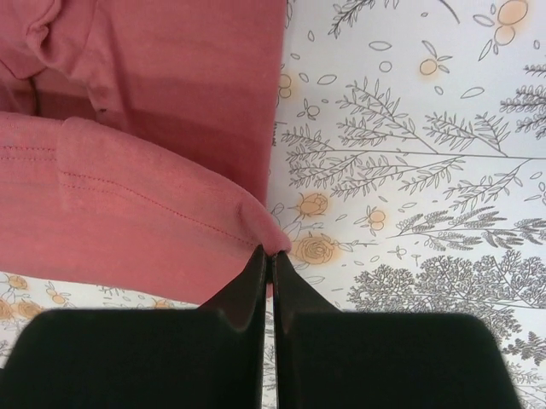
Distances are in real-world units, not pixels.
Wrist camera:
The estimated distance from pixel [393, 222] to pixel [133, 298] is 23 cm.
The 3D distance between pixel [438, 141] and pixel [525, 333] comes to 19 cm.
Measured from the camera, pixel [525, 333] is 27 cm away.
